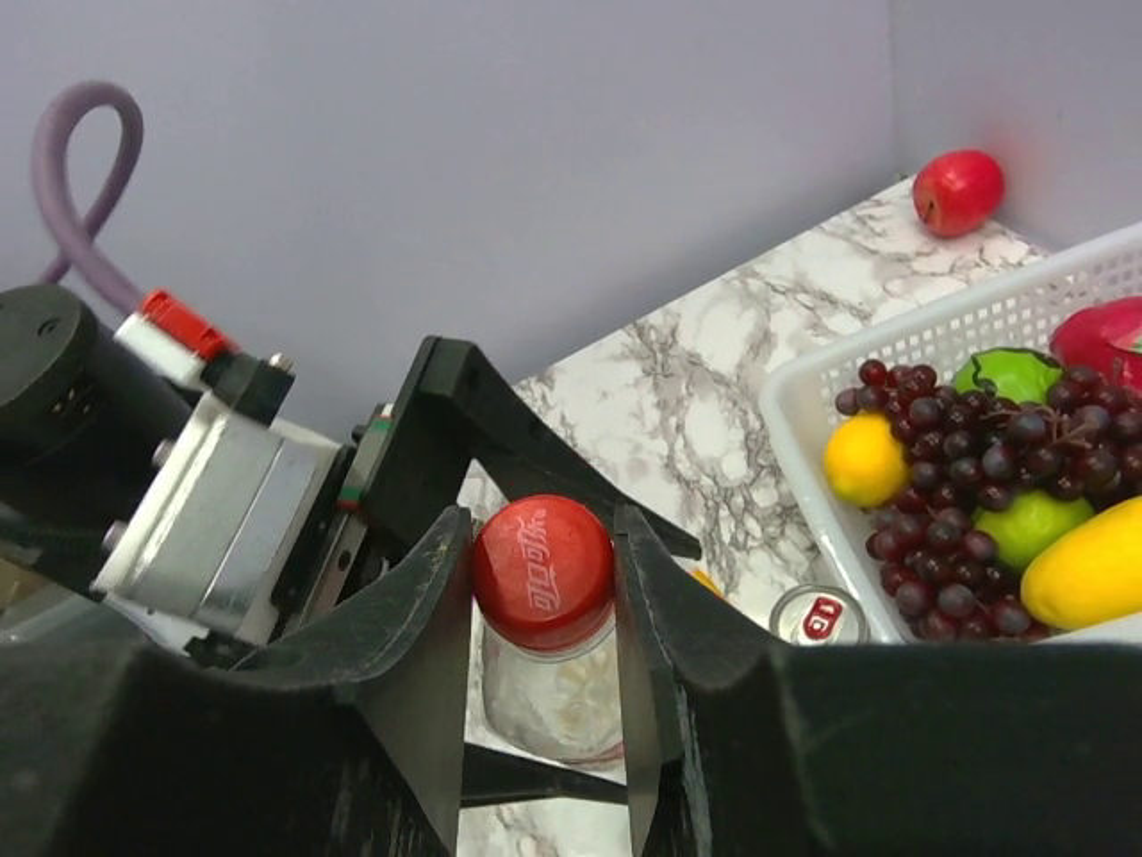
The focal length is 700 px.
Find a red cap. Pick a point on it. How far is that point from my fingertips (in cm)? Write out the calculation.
Where the fingertips would meet: at (547, 525), depth ≈ 14.9 cm
Red cap: at (545, 554), depth ≈ 13.5 cm
Forward = object depth - fingertip depth = 13.5 - 14.9 = -1.4 cm
Right of the fingertips ≈ 0.0 cm
Down from the fingertips ≈ 0.4 cm
Distance = √(forward² + right² + down²) = √((-1.4)² + 0.0² + 0.4²) = 1.5 cm
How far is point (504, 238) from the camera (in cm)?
73.8
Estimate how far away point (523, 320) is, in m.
0.811
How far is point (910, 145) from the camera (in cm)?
77.8
